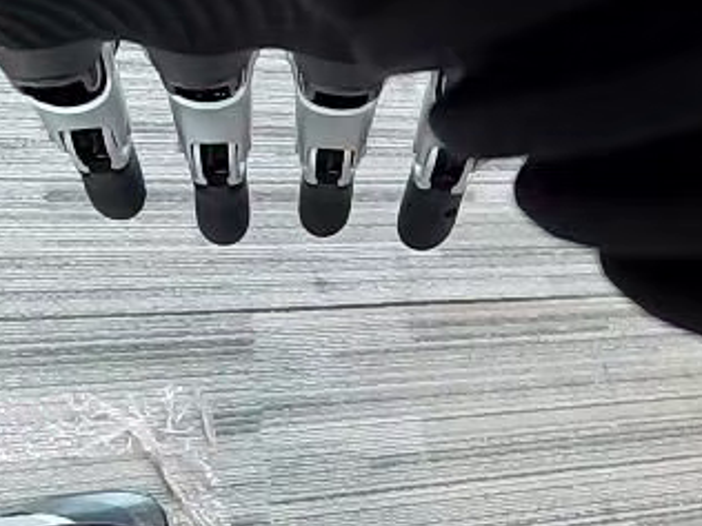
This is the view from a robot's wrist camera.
1. What's the distance from my viewpoint to point column 292, row 400?
approx. 61.4 cm
2. Which sits in front relative to the camera, point column 185, row 482 or point column 614, row 387?
point column 185, row 482
3. Work out how far point column 107, row 49 is from the camera's viewpoint.
approx. 12.8 cm
